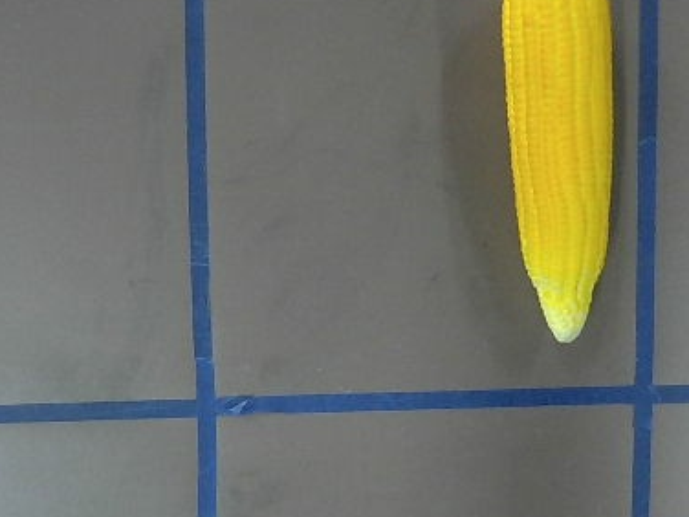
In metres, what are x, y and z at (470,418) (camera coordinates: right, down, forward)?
(0.067, 0.087, 0.464)

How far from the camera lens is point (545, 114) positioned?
1.372ft

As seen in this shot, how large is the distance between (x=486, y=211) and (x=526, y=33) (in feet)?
0.301

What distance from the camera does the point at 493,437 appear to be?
0.466 m

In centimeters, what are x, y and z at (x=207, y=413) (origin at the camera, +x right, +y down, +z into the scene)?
(-7.2, 8.2, 44.5)

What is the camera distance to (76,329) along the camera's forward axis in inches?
17.09

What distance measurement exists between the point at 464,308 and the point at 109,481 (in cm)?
21.1

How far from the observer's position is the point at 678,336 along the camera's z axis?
47.6 cm

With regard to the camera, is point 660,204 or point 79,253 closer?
point 79,253

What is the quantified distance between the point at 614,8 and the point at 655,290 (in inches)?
5.87

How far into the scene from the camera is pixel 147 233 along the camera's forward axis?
0.436 meters

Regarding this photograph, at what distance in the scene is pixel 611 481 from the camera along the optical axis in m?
0.476

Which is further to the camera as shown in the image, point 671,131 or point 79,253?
point 671,131

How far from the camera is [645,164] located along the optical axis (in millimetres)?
468

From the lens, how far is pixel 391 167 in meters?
0.451

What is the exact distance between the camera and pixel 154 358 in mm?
440

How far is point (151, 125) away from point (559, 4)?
20.5cm

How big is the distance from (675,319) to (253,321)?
0.226 metres

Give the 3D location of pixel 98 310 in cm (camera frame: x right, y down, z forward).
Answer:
(-12.9, 2.7, 43.5)

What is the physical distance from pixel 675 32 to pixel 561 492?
0.821ft
